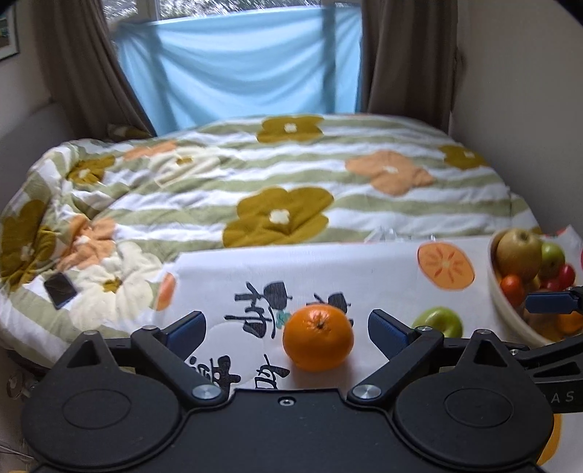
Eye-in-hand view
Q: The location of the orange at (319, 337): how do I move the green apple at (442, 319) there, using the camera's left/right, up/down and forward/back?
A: 11.2 cm left, then 0.8 cm down, then 0.1 cm forward.
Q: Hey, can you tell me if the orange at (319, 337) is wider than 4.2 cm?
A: Yes.
